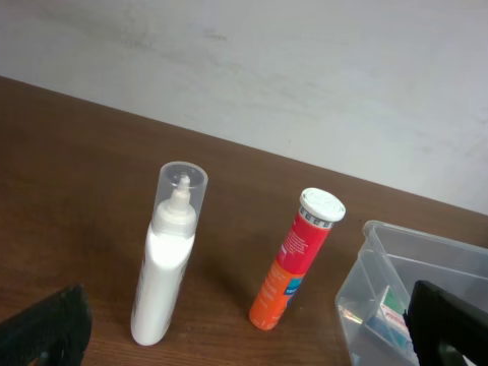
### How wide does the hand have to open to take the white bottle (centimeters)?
2.6

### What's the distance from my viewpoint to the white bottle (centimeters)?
20.0

